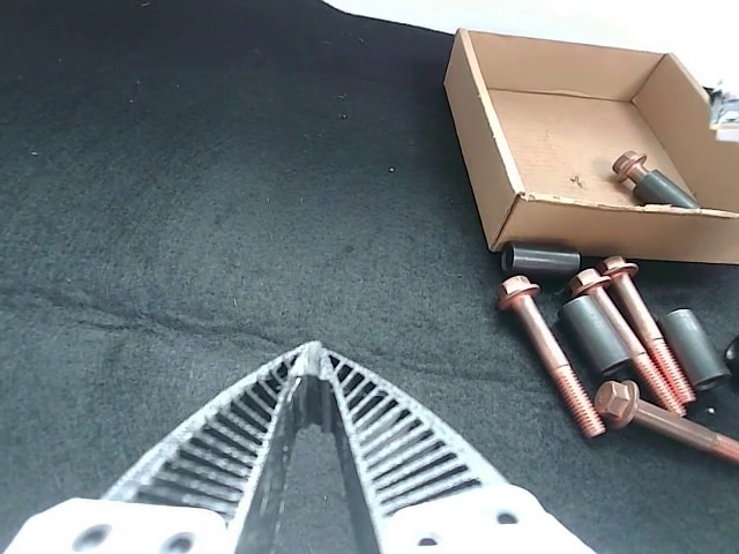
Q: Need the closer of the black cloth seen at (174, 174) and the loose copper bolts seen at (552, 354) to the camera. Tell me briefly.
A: Should be the loose copper bolts.
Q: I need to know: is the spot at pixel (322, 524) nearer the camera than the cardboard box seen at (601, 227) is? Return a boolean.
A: true
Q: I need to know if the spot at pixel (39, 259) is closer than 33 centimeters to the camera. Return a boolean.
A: true
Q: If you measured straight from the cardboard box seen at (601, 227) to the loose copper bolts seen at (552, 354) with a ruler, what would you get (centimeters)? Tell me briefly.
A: They're about 7.5 centimeters apart.
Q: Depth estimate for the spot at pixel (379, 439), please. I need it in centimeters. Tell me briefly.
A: Estimated at 9.6 centimeters.
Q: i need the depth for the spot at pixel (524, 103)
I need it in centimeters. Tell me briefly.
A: 34.1 centimeters, roughly.
